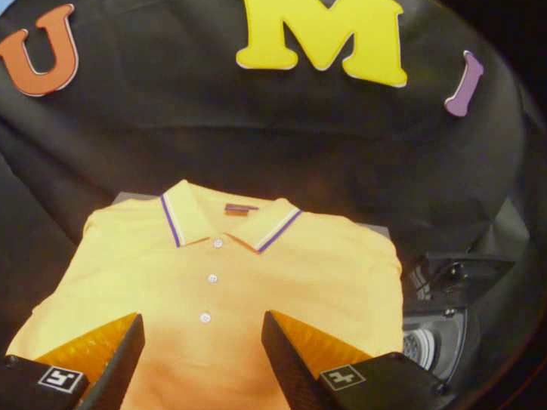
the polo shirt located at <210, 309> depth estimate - 178 mm
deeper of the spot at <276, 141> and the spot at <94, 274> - The spot at <276, 141>
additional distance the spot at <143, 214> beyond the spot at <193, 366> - 113 mm
